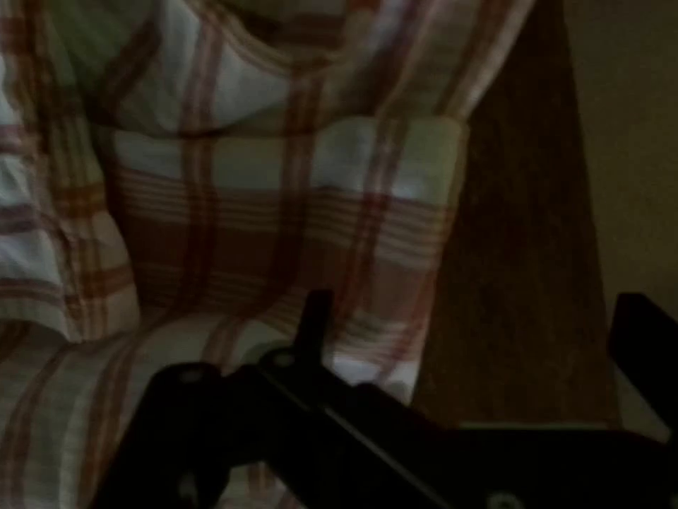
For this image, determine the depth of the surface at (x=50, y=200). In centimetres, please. 15.2 centimetres.
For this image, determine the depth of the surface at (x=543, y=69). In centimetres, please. 17.4 centimetres.
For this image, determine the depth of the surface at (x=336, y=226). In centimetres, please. 17.2 centimetres.
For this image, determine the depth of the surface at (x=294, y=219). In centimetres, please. 17.8 centimetres.
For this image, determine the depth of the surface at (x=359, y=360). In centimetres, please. 18.1 centimetres.
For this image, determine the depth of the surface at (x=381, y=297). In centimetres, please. 17.3 centimetres.
